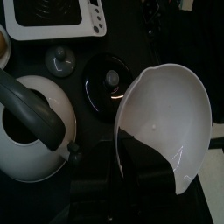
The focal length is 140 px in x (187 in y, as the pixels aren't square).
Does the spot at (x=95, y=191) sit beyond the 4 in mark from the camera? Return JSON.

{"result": false}

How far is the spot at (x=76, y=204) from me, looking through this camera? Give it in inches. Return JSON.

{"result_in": 2.7}

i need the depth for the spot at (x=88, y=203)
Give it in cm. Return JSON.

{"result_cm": 7.0}

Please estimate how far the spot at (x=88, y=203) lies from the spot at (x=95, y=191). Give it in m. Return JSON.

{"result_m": 0.006}

